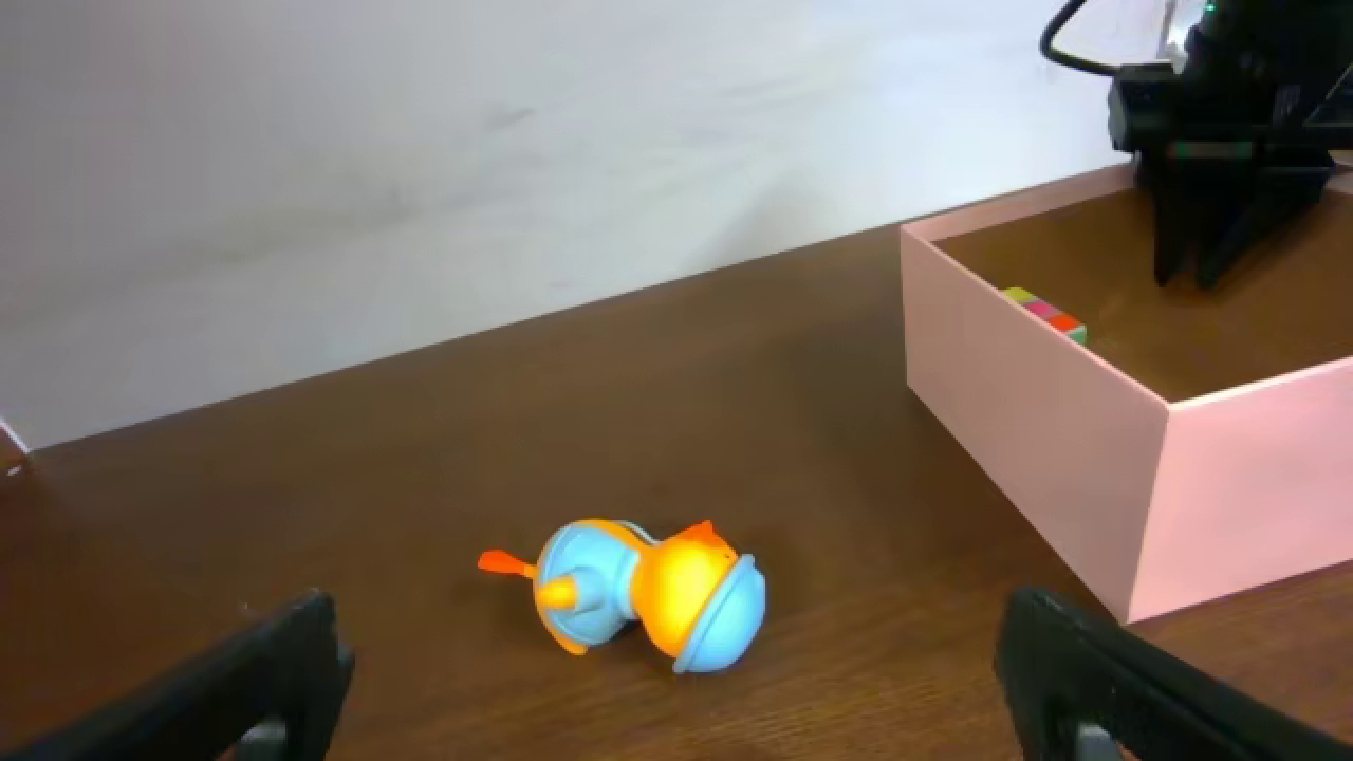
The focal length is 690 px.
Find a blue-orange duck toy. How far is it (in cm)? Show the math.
Location: (614, 578)
Endpoints: (535, 596), (764, 596)
Apparent size = 764 - 535 = 229 px
True size ≈ 9.3 cm
Distance from the camera = focal length × true size / apparent size = 690 × 9.3 / 229 = 28.0 cm
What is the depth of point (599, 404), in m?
0.473
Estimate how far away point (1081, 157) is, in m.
0.628
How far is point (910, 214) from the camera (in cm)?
63.3
